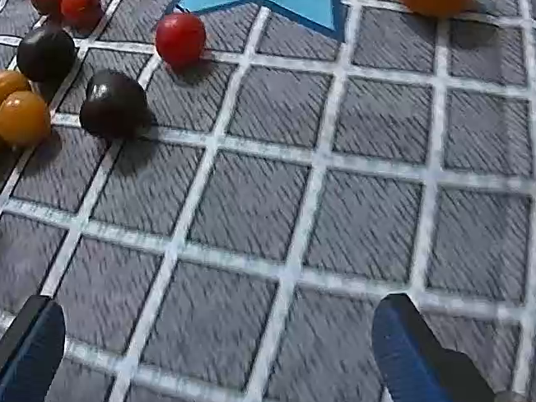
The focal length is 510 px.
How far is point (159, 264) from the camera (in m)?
0.16
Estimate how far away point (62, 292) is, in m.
0.17
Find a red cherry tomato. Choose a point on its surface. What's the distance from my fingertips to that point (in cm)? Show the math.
Where the fingertips would meet: at (220, 312), depth ≈ 12.9 cm
Red cherry tomato: at (180, 35), depth ≈ 19.6 cm
Forward = object depth - fingertip depth = 19.6 - 12.9 = 6.7 cm
Right of the fingertips ≈ -1.5 cm
Down from the fingertips ≈ -9.1 cm
Total distance = sqrt(forward^2 + right^2 + down^2) = sqrt(6.7^2 + (-1.5)^2 + (-9.1)^2) = 11.4 cm
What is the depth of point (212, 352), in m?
0.15
